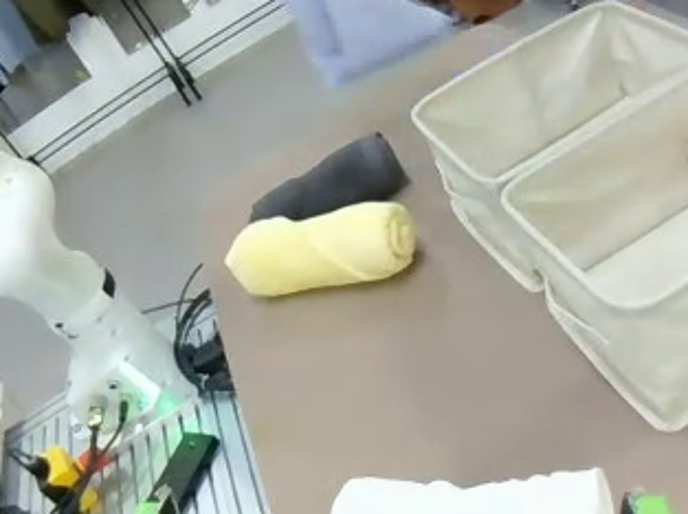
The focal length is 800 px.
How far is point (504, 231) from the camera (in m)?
0.76
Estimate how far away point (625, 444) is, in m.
0.62
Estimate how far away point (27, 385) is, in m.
2.89
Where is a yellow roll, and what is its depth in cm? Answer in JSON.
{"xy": [361, 242], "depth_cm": 87.0}
